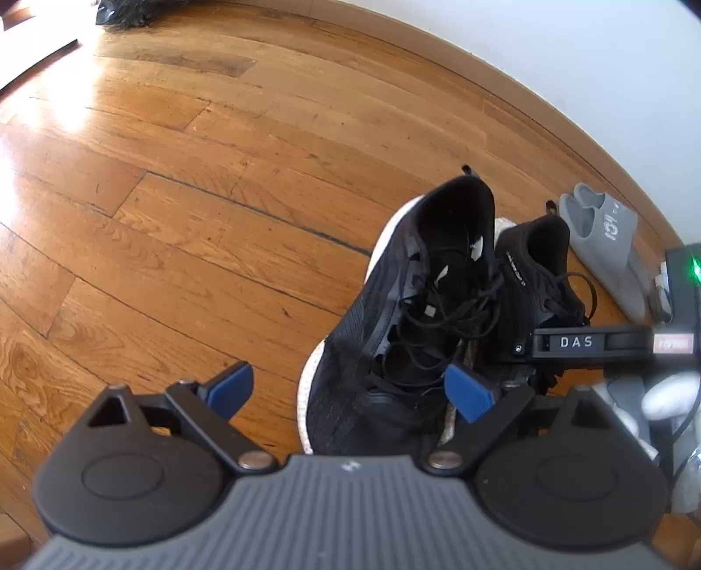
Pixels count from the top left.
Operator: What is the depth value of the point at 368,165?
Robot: 34.6 cm
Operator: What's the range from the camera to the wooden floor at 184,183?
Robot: 27.4 cm
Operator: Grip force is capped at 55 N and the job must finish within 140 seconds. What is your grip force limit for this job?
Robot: My grip force is capped at 55 N.
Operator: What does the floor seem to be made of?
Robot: It seems to be made of wooden planks.
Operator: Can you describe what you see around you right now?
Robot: A pair of black lace-up sneakers with white soles sits in front of my gripper, with grey slip-on footwear behind them near a white wall. Another gripper-like device labelled DAS reaches in from the right. Bright light reflects off the ground at the upper left, where something black and shiny lies at the edge of view.
